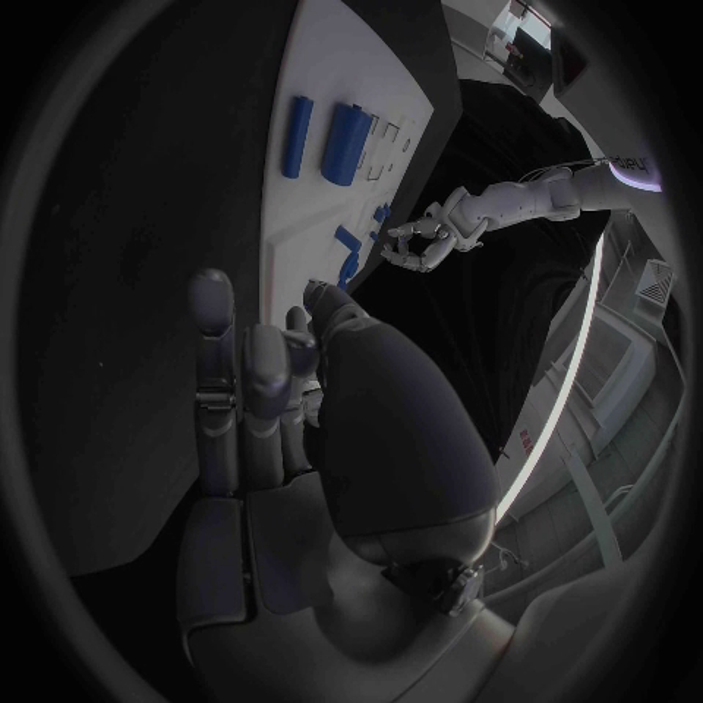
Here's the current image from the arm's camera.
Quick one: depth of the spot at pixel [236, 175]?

9.2cm.

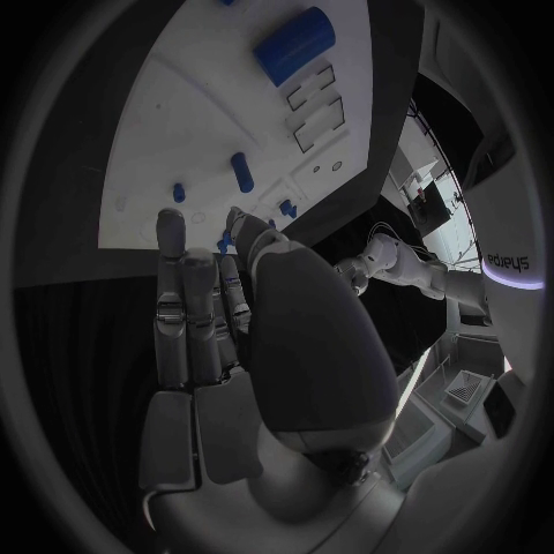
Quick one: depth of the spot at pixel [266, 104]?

11.8cm.

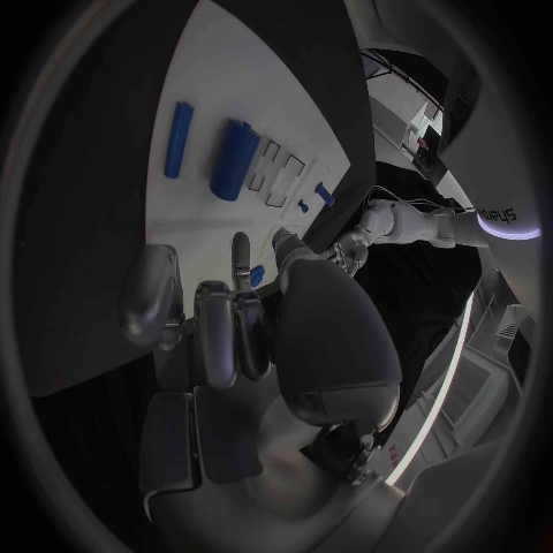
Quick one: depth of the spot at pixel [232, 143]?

11.5cm.

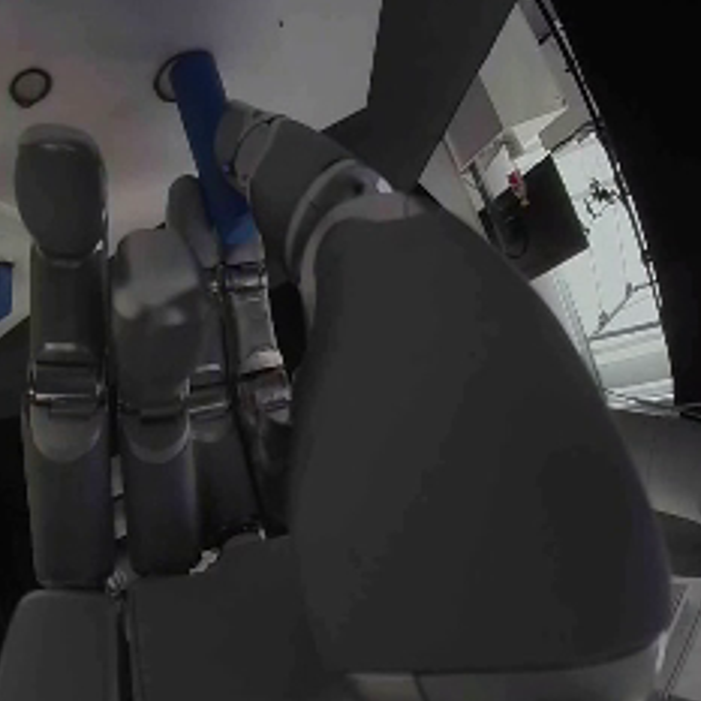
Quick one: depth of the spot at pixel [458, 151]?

147.2cm.

